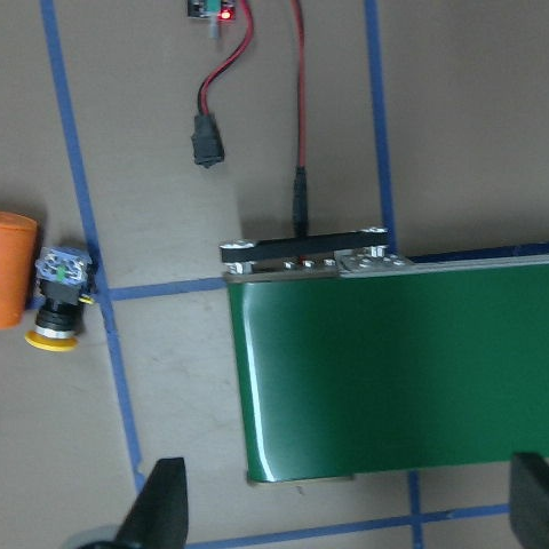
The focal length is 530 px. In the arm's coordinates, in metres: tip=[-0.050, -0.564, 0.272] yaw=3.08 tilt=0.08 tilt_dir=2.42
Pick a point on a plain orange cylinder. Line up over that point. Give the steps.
Plain orange cylinder: at (0, 237)
Where the gripper would land: (303, 309)
Error right in the image ≈ -0.216 m
Error up in the image ≈ 0.055 m
Image right, in the arm's axes = (cos(yaw), sin(yaw)) = (cos(3.08), sin(3.08)) = (-0.998, 0.062)
Image up, in the arm's axes = (-sin(yaw), cos(yaw)) = (-0.062, -0.998)
Move = error right × image right + error up × image up = -0.216 × (-0.998, 0.062) + 0.055 × (-0.062, -0.998) = (0.212, -0.068) m
Target = tip + move = (-0.050, -0.564) + (0.212, -0.068) = (0.162, -0.632) m
Distance to move = √(0.212² + (-0.068)²) = 0.223 m
Lined up before the move (within 0.02 m)? 0.223 ≥ 0.02, so no
